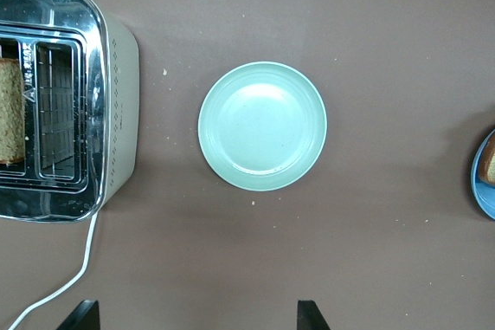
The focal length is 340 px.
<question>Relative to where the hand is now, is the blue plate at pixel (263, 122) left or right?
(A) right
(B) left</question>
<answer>A</answer>
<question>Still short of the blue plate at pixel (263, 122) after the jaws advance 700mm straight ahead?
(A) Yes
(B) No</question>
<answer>B</answer>
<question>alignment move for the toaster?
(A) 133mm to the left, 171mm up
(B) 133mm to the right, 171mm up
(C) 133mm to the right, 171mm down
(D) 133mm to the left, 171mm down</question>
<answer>A</answer>
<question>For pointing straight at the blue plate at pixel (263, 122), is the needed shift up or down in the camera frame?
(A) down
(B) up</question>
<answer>B</answer>
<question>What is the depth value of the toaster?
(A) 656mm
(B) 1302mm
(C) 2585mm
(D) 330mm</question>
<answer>D</answer>
